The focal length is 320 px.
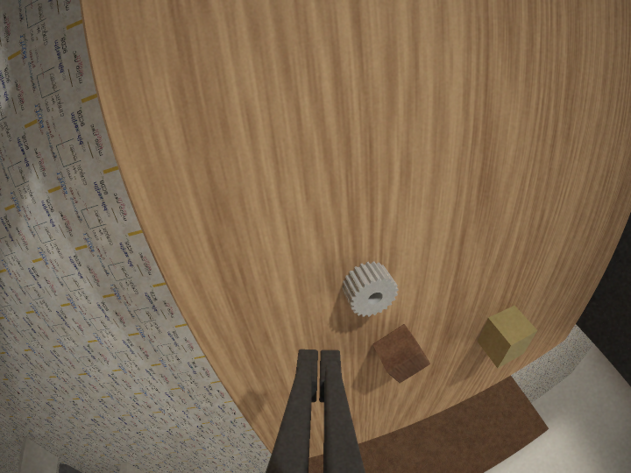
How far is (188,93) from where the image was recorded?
0.122 meters

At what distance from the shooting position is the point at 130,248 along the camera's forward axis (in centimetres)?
78.7

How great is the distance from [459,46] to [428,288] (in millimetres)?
175

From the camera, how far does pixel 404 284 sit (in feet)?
0.735

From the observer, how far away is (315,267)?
0.193 m

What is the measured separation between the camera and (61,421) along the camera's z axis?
1.152 meters

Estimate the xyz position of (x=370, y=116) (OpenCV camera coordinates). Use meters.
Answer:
(0.028, -0.061, 0.150)

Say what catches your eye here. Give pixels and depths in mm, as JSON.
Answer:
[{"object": "gear", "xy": [368, 285], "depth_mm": 188}, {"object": "cube", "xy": [400, 354], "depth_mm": 233}]

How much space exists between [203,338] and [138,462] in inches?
91.55

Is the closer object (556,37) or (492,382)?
(556,37)

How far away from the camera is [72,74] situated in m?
0.510

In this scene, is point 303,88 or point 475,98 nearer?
point 303,88

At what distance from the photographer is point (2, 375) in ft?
2.897

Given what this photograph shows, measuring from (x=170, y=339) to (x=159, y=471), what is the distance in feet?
5.563

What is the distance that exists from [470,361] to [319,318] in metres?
0.251

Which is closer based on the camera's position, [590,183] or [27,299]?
[590,183]

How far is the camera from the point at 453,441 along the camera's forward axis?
571 mm

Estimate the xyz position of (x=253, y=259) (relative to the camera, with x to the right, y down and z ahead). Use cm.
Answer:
(-3.5, 1.3, 17.8)
